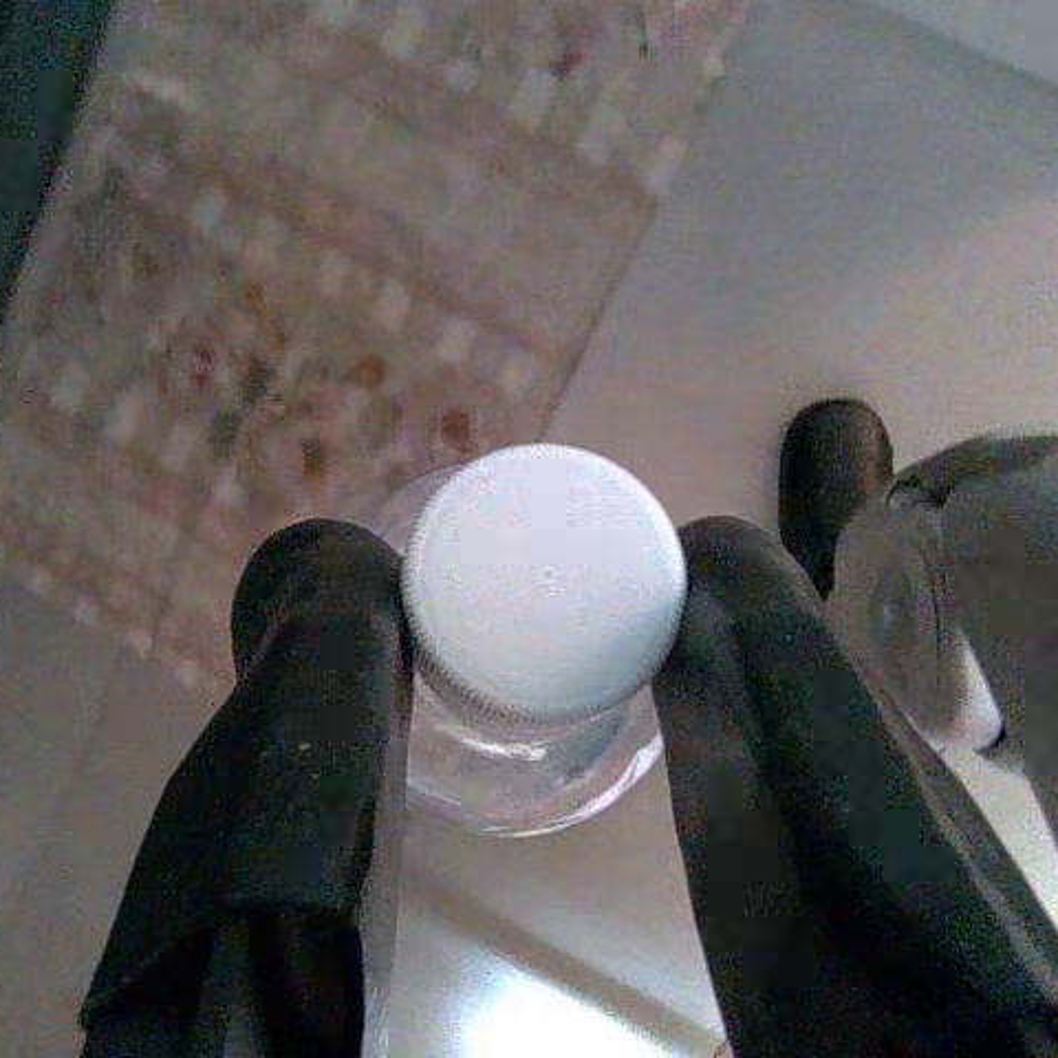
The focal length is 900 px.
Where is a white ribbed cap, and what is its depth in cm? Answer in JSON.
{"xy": [543, 578], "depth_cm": 8.6}
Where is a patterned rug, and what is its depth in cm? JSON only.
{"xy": [331, 309], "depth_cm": 65.7}
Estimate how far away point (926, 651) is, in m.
0.305
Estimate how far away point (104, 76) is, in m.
0.653
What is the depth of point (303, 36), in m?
0.623
